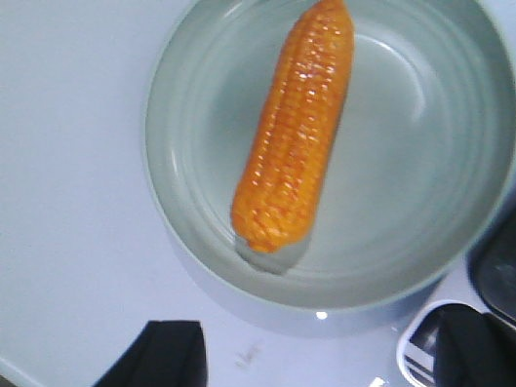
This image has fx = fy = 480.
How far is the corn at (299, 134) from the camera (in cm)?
24.0
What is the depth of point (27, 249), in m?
0.297
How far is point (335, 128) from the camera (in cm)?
26.9
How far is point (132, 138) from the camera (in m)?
0.290
